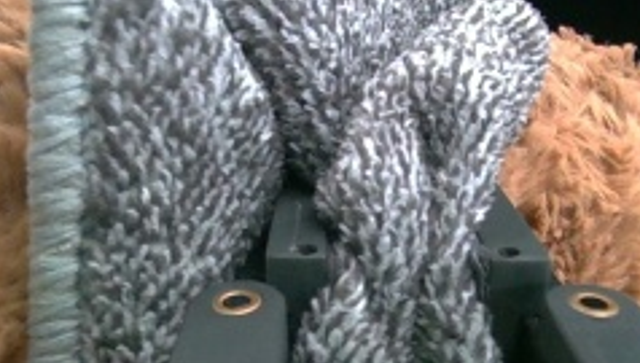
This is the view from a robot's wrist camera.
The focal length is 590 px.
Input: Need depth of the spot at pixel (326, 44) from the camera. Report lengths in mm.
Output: ~93 millimeters
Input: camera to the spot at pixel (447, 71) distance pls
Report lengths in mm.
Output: ~84 millimeters
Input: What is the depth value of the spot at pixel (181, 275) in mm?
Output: ~85 millimeters
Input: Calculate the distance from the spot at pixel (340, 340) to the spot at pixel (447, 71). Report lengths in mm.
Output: ~41 millimeters
